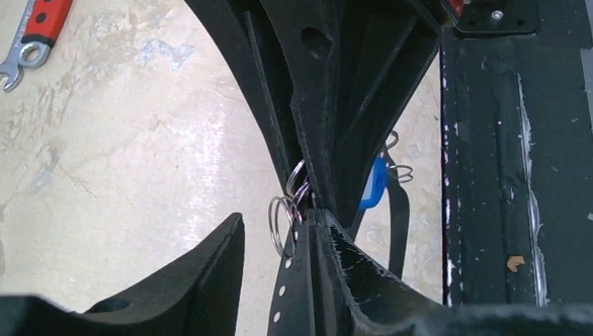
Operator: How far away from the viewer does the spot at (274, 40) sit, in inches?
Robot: 4.9
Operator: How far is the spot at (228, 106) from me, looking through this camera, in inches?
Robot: 15.8
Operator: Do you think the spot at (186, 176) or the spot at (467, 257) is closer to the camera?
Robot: spot at (467, 257)
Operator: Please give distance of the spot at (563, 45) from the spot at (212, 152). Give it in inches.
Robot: 12.5
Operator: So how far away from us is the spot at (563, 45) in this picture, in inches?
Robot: 14.2
